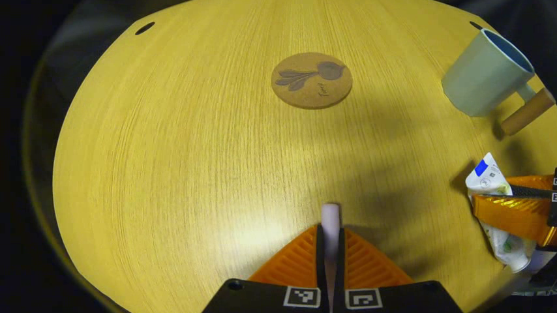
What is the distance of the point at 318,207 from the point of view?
0.521 ft

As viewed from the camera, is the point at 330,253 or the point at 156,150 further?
the point at 156,150

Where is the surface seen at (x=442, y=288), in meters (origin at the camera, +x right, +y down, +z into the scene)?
(0.062, 0.066, 0.050)

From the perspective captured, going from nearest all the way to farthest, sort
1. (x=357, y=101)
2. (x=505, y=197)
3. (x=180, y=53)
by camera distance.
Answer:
(x=505, y=197)
(x=357, y=101)
(x=180, y=53)

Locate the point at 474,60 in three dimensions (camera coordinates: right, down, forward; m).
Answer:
(0.186, -0.111, 0.116)

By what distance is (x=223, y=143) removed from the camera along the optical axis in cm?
18.9

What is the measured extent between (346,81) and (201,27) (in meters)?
0.273

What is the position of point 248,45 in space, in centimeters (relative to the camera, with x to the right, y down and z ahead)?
(-4.7, -15.8, 23.4)

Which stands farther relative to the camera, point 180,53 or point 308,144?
point 180,53

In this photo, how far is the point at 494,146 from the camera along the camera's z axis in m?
0.148

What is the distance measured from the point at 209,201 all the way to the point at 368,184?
13.6 centimetres

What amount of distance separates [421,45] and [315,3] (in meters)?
0.201

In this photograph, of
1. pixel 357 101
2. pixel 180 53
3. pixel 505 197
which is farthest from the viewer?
pixel 180 53

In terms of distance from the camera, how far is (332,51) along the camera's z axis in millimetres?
219

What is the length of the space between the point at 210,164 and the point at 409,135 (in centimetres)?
19.0

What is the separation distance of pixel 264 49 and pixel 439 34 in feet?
1.022

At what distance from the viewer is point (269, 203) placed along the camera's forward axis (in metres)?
0.165

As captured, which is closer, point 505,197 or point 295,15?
point 505,197

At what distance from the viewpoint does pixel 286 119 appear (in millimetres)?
189

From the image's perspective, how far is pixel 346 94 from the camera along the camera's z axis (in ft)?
0.630

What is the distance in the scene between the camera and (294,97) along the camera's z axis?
7.64 inches

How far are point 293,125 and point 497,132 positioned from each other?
26.0 centimetres

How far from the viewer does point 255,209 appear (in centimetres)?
16.4
